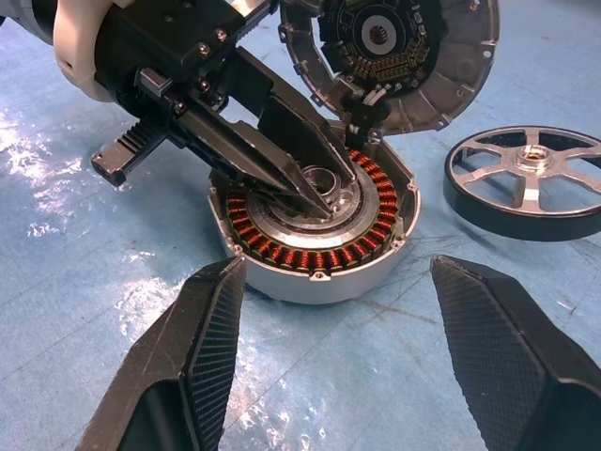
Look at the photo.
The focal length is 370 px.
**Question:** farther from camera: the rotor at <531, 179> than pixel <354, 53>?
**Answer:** yes

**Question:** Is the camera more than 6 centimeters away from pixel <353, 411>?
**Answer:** yes

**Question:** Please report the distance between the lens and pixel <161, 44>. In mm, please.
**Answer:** 126 millimeters

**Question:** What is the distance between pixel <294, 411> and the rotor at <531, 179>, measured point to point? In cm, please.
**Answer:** 16.0 centimeters

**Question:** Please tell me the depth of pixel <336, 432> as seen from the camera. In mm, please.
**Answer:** 140 millimeters

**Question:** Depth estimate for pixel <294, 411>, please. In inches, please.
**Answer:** 5.7 inches

